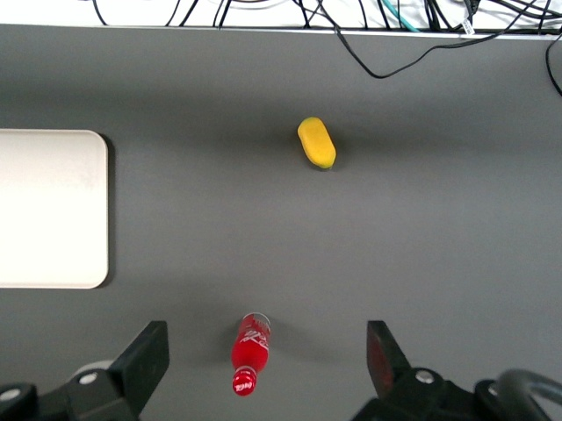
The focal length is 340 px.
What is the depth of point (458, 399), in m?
0.093
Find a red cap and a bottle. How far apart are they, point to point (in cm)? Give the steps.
Red cap: at (244, 379), depth ≈ 41.1 cm
Bottle: at (250, 350), depth ≈ 46.4 cm
Gap in the image plane ≈ 1.4 cm
Depth gap = 46.4 - 41.1 = 5.3 cm
Distance = sqrt(gap in the image plane^2 + depth gap^2) = sqrt(1.4^2 + 5.3^2) = 5.5 cm
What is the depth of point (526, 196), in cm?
59.1
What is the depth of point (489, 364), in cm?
59.7
